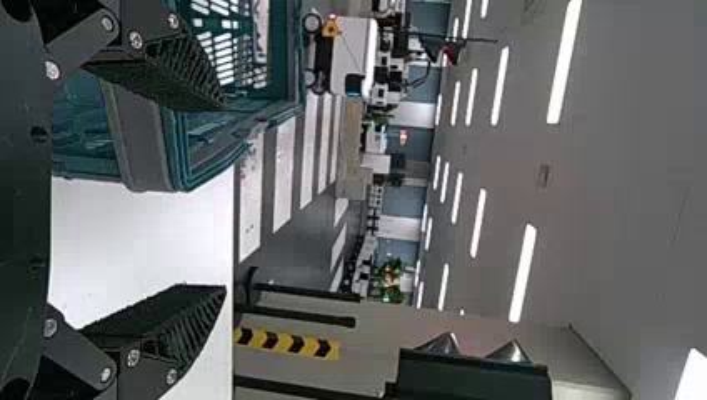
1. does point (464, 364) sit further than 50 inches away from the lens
yes
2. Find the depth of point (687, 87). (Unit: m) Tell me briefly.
Point (687, 87) is at a depth of 2.112 metres.
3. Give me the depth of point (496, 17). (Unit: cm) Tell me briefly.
The range from the camera to point (496, 17) is 695.2 centimetres.
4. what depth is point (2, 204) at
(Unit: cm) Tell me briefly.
Point (2, 204) is at a depth of 9.3 centimetres.
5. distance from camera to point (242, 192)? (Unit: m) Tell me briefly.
The estimated depth of point (242, 192) from the camera is 2.549 metres.
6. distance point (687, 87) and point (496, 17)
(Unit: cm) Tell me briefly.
As the crow flies, point (687, 87) to point (496, 17) is 567.4 centimetres.
